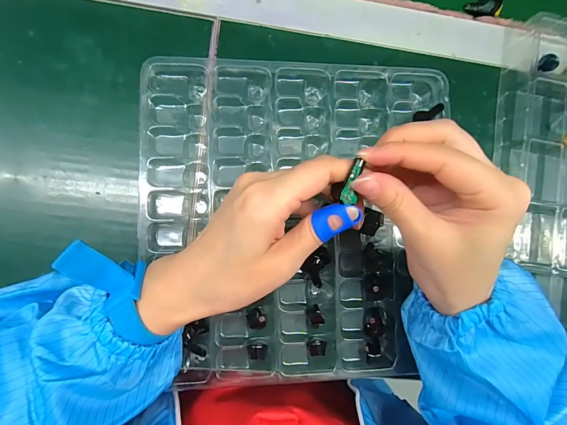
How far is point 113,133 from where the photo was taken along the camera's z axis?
0.27 meters

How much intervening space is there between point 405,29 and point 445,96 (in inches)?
3.26

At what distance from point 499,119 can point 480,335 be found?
219mm

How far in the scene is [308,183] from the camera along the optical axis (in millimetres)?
166

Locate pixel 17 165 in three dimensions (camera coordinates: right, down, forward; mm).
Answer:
(-212, -37, 256)

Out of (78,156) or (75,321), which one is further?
(78,156)

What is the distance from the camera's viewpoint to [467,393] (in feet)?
0.71

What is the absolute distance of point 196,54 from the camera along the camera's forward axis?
278 mm

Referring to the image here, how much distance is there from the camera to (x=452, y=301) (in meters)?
0.18

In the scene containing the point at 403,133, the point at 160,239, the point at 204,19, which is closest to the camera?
the point at 403,133

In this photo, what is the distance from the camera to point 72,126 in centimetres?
26.4

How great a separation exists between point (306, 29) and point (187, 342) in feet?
0.93

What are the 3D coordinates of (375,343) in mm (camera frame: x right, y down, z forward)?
(77, 110, 268)

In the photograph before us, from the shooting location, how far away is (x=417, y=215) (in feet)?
0.56

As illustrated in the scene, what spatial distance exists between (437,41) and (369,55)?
0.07 metres

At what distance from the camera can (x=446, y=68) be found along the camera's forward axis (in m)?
0.30

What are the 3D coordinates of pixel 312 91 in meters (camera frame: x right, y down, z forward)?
(0.026, -0.107, 0.284)

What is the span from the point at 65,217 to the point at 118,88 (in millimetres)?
115

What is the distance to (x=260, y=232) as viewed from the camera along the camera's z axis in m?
0.16

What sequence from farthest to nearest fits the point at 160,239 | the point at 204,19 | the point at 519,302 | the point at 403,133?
1. the point at 204,19
2. the point at 160,239
3. the point at 519,302
4. the point at 403,133

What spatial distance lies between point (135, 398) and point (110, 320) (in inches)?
2.30

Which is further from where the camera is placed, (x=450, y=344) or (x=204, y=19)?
(x=204, y=19)
